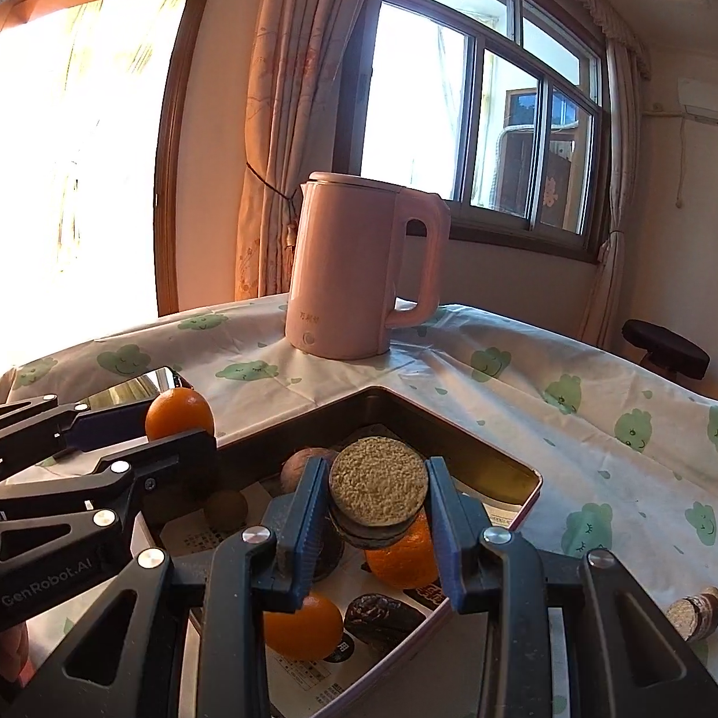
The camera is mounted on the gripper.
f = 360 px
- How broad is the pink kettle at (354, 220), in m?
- 0.171 m.
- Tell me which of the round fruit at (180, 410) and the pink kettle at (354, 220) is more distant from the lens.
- The pink kettle.
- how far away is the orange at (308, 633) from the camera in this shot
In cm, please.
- 11.7 cm.
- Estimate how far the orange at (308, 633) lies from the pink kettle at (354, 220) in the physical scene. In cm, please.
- 36.5 cm.
